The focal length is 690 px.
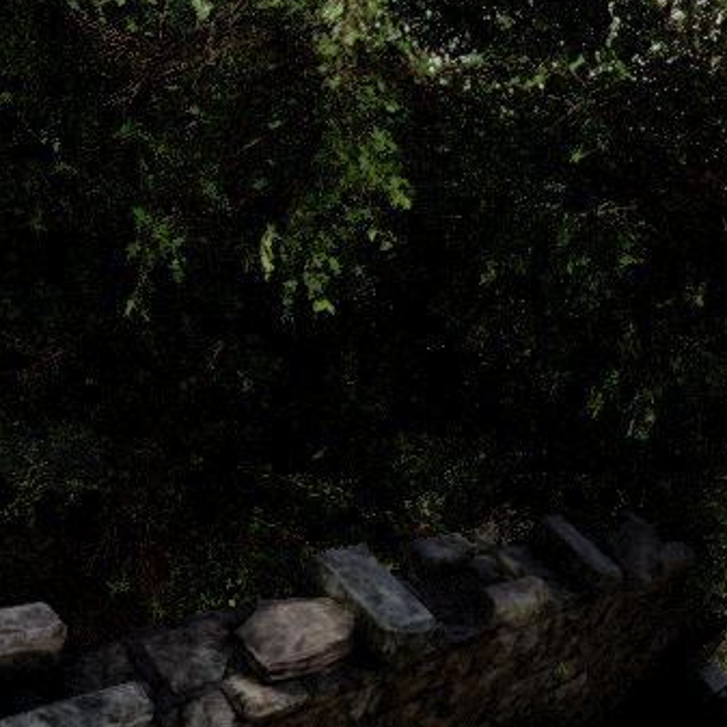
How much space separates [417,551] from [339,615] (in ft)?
3.55

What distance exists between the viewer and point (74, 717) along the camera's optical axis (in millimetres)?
2573

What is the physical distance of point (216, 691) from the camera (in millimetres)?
3208

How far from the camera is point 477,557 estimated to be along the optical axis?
17.2 ft

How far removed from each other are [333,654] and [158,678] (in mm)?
893

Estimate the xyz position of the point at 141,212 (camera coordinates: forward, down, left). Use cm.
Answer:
(404, -73, 114)

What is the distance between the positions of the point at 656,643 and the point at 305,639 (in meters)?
6.90

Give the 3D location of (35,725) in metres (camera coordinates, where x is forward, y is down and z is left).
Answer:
(2.50, 1.36, 1.20)

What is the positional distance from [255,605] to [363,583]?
64cm

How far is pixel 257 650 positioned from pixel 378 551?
3.23 meters

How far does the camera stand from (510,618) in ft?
15.2

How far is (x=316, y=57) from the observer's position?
443 centimetres

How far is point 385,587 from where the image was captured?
4037mm

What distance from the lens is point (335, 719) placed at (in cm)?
372

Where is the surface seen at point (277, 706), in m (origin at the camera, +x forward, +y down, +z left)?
(3.25, 1.73, 0.43)

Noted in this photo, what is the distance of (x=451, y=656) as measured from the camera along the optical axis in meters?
4.32

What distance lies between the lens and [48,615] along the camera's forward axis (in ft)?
9.85
